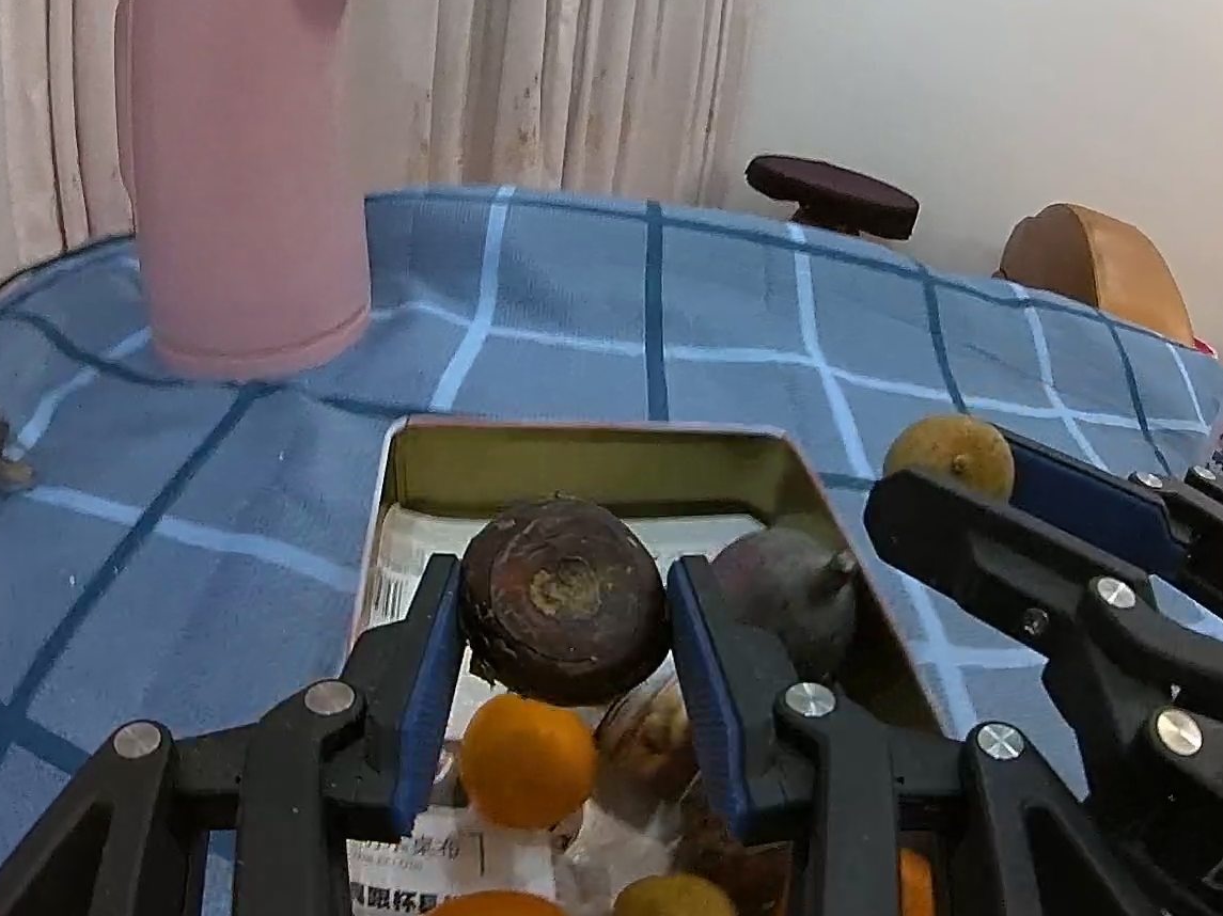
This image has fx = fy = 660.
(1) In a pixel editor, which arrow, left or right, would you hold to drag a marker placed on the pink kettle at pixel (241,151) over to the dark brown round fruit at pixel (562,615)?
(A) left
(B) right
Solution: B
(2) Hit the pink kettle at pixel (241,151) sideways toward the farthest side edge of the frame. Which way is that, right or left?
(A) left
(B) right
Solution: B
